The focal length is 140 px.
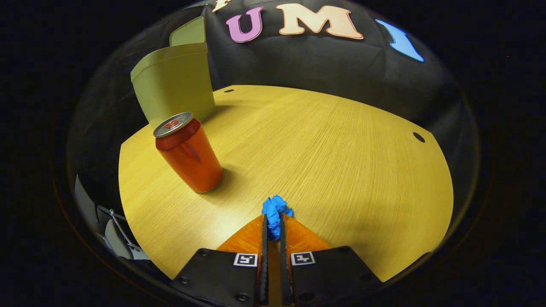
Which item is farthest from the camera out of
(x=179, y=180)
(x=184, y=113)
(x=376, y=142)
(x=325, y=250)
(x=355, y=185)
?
(x=376, y=142)

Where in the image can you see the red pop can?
(187, 153)

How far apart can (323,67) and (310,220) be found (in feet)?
1.95

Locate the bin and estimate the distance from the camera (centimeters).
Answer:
(172, 83), 20.4 centimeters

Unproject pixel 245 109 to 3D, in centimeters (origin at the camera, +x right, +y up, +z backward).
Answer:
(-8.5, 16.9, -39.2)

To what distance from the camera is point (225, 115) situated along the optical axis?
1.220ft

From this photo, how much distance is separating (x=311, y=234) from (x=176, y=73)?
0.41 m

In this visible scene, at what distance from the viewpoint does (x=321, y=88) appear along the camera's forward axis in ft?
1.62

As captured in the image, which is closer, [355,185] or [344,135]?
[355,185]

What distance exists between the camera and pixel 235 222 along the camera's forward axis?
0.500ft

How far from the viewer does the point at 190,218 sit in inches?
6.06

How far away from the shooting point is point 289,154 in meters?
0.23

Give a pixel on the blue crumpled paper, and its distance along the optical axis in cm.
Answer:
(275, 208), 14.3 cm

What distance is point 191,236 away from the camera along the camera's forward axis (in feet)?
0.44

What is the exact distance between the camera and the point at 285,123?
1.027ft

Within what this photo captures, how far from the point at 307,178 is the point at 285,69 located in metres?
0.58

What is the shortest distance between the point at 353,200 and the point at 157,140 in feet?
0.88

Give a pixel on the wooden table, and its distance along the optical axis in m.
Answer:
(333, 141), 0.254 m

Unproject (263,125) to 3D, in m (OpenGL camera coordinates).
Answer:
(-0.023, 0.083, -0.310)

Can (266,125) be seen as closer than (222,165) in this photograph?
No

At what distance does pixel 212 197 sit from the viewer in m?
0.18
